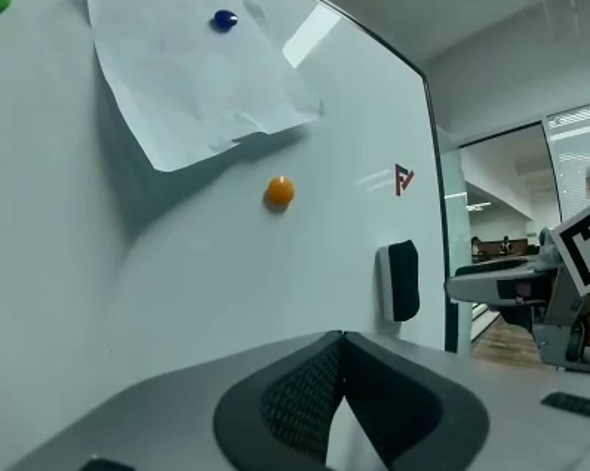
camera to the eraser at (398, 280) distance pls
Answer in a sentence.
The camera's distance to the eraser at (398, 280) comes out to 280 millimetres.

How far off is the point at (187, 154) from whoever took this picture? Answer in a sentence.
From the viewpoint of this photo, the point at (187, 154) is 178 millimetres away.

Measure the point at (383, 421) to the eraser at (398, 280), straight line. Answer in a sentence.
distance from the point at (383, 421) to the eraser at (398, 280) is roughly 235 millimetres

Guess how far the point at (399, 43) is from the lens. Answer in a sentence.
Looking through the camera, the point at (399, 43) is about 1878 millimetres away.

